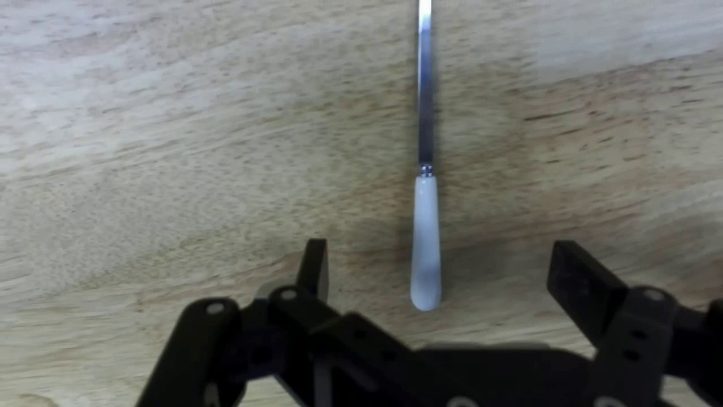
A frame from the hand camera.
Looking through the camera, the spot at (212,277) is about 189 mm away.
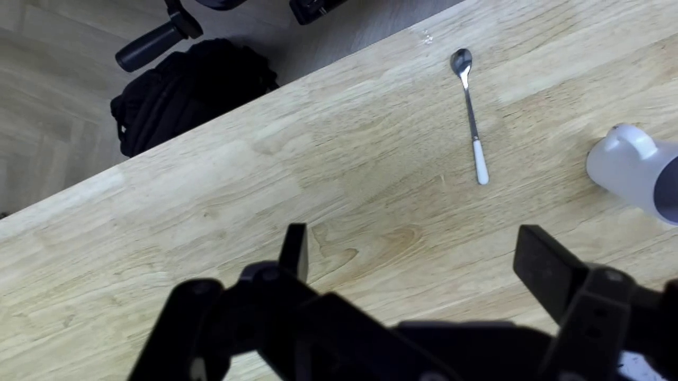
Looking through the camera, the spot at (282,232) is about 555 mm away.
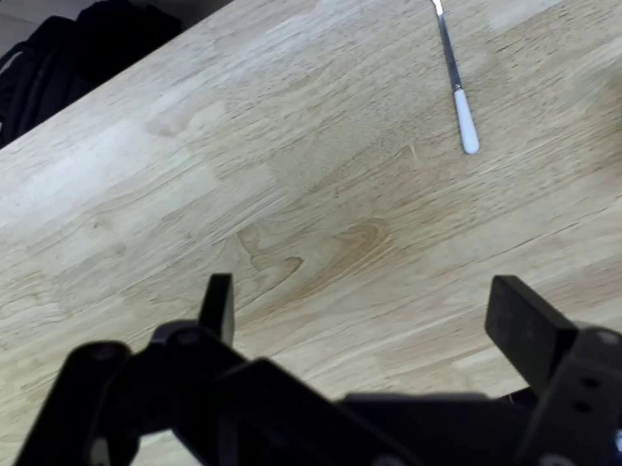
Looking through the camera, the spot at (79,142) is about 456 mm away.
